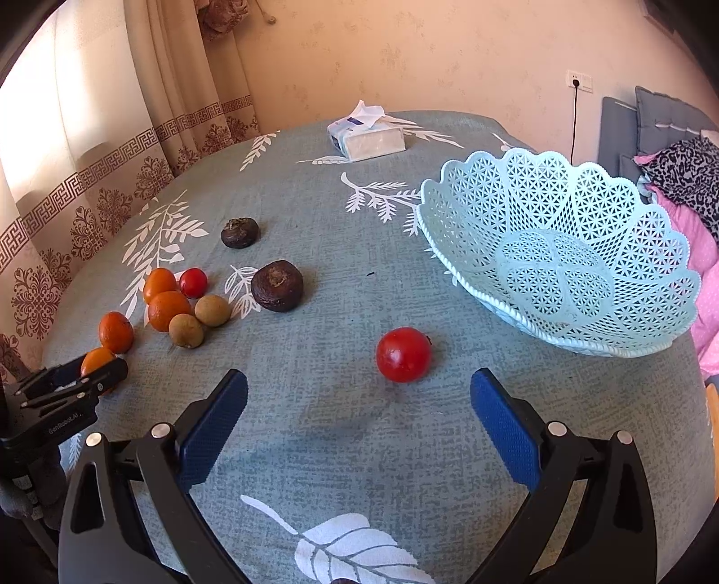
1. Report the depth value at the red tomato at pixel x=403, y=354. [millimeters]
Its depth is about 130 mm.
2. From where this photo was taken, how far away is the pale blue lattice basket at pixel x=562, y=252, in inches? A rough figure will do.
I'd estimate 7 in.
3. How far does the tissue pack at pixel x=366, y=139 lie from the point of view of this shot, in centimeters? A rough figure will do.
35 cm from the camera.
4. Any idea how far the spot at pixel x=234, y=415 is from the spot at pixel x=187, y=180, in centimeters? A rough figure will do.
Looks like 61 cm.
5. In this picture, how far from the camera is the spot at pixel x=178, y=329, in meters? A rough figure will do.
Close to 0.17 m.
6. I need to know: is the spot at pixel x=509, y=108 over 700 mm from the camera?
Yes.
